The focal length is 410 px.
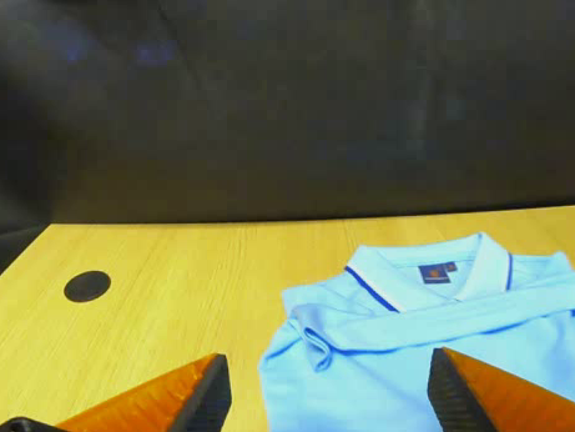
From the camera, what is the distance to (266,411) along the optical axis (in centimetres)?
23.9

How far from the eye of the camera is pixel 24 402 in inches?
9.22

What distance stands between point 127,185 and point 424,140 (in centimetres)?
35.5

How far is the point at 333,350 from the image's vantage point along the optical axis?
29.0 cm

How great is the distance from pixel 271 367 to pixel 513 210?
0.394 meters

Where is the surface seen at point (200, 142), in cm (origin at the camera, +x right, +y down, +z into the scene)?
(-9.7, -9.0, 42.6)

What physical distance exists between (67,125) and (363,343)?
0.410 meters

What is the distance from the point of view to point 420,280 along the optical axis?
35.9cm

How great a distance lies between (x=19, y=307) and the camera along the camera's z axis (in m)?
0.345

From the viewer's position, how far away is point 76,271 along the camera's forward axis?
407mm

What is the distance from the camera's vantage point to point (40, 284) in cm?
38.5

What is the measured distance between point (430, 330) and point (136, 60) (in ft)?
1.334

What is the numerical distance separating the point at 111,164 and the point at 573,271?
20.47 inches

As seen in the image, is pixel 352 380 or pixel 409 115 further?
pixel 409 115

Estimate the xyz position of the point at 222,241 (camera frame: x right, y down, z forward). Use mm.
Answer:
(-75, 34, 455)

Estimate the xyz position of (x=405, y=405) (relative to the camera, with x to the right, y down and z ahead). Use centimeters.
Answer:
(7.6, 14.6, 23.2)

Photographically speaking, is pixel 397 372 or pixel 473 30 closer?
pixel 397 372

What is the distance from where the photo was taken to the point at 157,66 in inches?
14.79

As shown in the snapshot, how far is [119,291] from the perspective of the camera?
0.374m

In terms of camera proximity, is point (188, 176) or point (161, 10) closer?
point (161, 10)

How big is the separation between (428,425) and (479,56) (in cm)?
39.7
